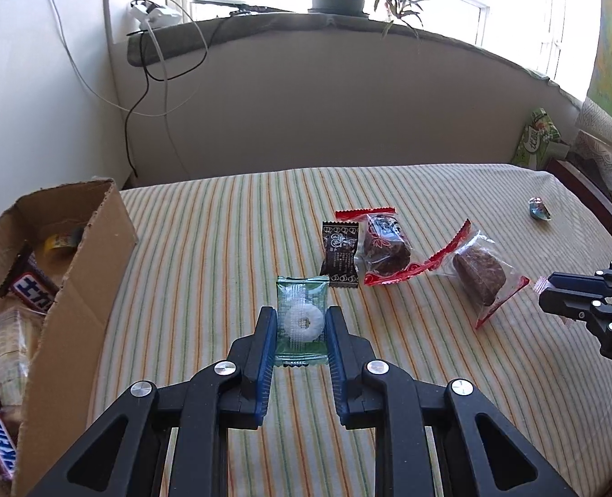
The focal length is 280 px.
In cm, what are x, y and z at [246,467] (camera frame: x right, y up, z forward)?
(-3.0, -11.2, 10.7)

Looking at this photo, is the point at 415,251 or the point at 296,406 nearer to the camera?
the point at 296,406

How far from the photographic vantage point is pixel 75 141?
32.2 centimetres

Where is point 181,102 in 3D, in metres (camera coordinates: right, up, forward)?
(-0.256, 0.300, 0.477)

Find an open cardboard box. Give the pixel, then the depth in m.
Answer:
[74, 259], 0.123 m

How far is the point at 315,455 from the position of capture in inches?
4.53

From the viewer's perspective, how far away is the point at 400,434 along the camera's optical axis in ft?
0.17

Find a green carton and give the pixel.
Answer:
(537,139)

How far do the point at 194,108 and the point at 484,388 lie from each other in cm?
62.6

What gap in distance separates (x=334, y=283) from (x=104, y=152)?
20.61 inches

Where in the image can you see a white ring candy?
(301, 322)

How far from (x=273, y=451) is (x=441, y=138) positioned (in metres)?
0.78

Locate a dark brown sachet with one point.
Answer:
(339, 255)

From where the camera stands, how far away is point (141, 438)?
0.05 m

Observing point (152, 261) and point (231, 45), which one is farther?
point (231, 45)

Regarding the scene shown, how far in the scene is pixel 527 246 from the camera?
8.95 inches

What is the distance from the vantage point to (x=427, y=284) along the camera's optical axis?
19.9cm

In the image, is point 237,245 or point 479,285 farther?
point 237,245

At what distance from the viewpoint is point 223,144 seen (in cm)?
56.1

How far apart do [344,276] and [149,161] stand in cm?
55.6

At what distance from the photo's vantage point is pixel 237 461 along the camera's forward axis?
10.9cm
